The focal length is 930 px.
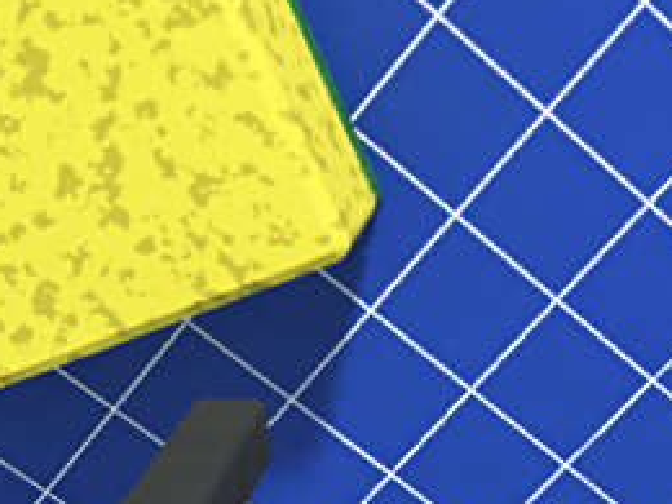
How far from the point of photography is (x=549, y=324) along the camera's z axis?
0.165 m

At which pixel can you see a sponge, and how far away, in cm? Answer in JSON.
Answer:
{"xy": [3, 130], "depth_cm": 13.8}

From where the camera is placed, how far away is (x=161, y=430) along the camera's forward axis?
0.613 ft

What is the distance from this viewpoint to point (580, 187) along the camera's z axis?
0.514 feet

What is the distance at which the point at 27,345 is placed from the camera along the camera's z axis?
0.147 meters

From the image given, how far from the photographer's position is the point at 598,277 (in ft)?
0.528

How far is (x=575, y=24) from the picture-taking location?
149 mm

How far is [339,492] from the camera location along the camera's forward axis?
18.4 centimetres
